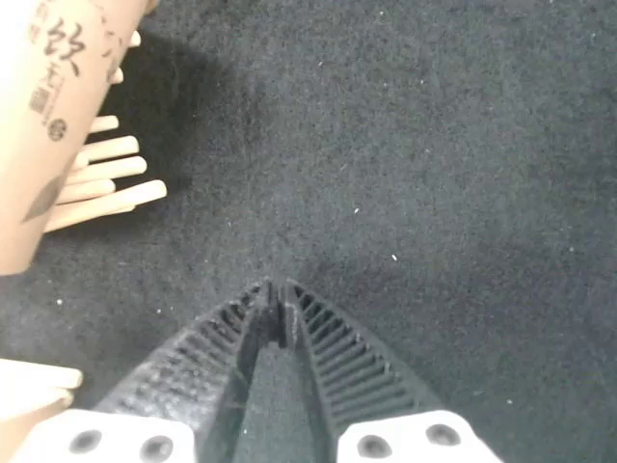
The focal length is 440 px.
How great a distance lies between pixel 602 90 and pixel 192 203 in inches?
5.28

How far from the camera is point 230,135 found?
0.143 metres

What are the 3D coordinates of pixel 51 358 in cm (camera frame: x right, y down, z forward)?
(-8.2, 4.4, 14.4)

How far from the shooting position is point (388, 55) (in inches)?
5.53

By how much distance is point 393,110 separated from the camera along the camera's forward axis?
0.141 m

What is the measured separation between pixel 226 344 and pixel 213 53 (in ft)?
0.313

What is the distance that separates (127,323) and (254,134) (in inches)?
2.91

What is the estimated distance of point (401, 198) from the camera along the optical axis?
141mm

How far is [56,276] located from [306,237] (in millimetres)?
83

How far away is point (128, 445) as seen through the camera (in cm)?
7.2

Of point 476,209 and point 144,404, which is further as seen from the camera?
point 476,209

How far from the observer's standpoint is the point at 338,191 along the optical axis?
14.1 cm

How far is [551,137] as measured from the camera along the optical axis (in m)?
0.139

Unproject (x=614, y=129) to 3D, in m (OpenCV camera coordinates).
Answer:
(0.097, -0.030, 0.137)

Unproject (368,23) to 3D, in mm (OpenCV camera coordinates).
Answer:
(21, -64, 140)

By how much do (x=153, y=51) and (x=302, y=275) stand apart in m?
0.088

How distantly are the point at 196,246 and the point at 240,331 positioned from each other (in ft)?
0.154

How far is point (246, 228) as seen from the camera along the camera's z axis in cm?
14.2

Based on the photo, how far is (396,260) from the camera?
0.464 feet

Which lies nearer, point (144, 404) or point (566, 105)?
point (144, 404)

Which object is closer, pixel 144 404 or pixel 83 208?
pixel 144 404
